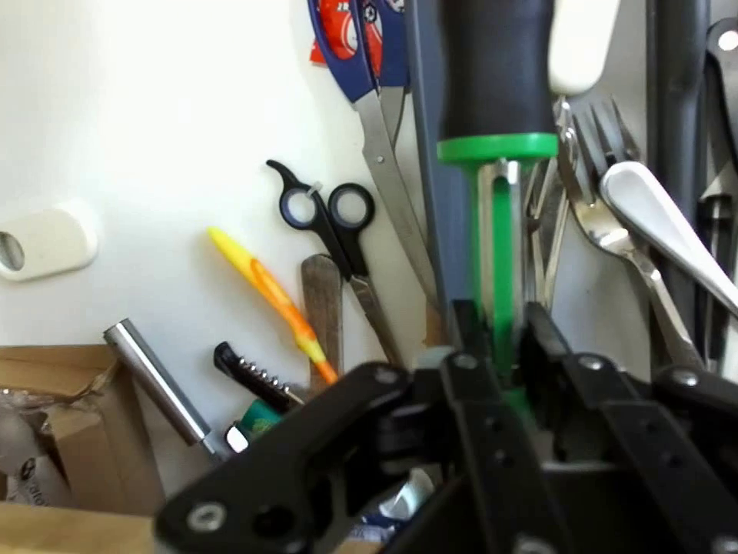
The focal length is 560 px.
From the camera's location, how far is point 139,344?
0.40 meters

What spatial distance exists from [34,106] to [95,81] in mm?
57

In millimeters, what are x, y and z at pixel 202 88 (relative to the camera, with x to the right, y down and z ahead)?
(-102, -116, 352)

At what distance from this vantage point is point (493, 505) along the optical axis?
0.07 meters

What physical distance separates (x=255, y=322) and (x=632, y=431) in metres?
0.33

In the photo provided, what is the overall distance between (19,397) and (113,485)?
0.10 meters

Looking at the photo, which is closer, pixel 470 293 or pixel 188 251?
pixel 470 293

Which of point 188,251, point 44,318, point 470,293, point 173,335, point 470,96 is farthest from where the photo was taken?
point 44,318

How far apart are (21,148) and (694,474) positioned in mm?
458

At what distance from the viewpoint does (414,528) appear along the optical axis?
0.273ft

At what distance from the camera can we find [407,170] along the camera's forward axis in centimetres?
31.7

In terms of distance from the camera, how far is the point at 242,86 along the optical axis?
1.126 feet

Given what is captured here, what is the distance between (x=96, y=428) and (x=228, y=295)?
0.463ft

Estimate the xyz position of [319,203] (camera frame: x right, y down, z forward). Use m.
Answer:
(-0.030, -0.045, 0.345)

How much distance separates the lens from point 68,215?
1.350 ft

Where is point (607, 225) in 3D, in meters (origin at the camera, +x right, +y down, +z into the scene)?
(0.123, -0.026, 0.285)

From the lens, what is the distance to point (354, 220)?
1.132ft

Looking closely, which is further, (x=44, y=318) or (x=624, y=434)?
(x=44, y=318)

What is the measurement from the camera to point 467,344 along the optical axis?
0.452 ft

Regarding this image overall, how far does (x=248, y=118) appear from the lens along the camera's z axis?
348mm

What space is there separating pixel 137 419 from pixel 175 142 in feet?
0.73

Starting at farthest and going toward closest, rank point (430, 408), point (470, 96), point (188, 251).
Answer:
point (188, 251) > point (470, 96) > point (430, 408)

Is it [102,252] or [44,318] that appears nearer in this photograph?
[102,252]
